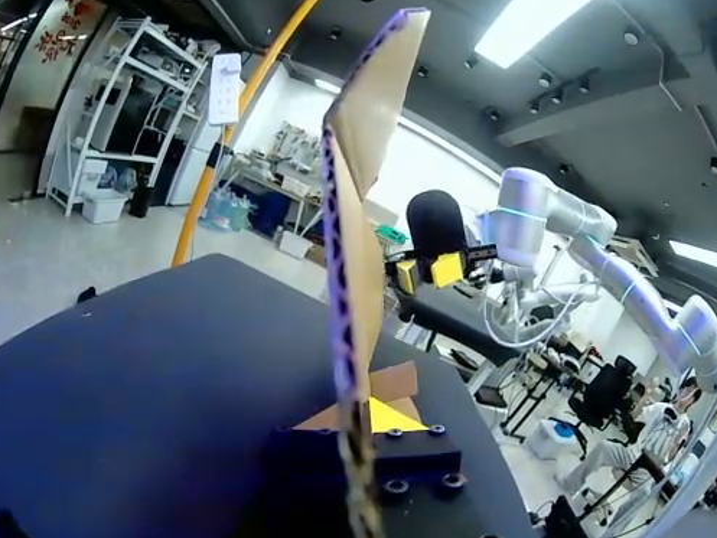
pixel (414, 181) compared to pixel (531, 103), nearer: Pixel (531, 103).
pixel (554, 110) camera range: 2.51 meters.
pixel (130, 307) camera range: 0.33 meters.
